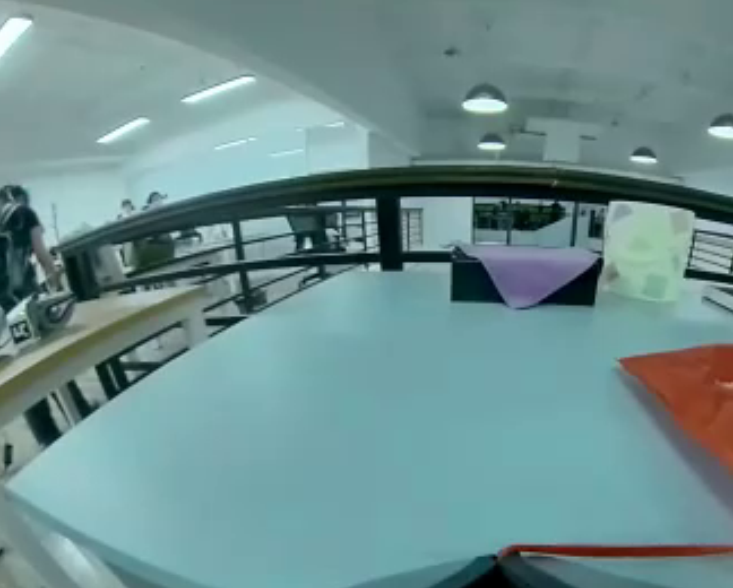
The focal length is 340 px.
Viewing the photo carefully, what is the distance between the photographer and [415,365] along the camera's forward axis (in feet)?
1.09

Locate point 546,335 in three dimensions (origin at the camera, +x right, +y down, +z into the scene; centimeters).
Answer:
(21.3, 4.3, 37.3)

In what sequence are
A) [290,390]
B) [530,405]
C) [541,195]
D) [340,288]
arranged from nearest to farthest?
[530,405] < [290,390] < [340,288] < [541,195]

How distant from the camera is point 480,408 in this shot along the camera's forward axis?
24.1cm

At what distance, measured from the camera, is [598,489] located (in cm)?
13.7

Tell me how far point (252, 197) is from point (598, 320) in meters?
0.99

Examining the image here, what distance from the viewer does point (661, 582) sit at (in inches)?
2.97

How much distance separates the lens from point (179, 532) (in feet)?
0.54

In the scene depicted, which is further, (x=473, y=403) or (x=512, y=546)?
(x=473, y=403)

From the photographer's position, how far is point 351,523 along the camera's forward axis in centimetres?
15.5

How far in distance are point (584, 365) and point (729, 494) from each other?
194 mm

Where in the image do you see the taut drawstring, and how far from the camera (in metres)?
[666,550], 0.086 metres

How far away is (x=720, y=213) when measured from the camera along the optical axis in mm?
619

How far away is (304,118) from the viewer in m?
5.20

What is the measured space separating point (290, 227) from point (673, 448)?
445.4 cm

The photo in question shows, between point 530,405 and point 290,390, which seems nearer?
point 530,405

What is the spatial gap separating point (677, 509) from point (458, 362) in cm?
23.6

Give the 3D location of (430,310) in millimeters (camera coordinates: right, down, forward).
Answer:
(94, 24, 513)
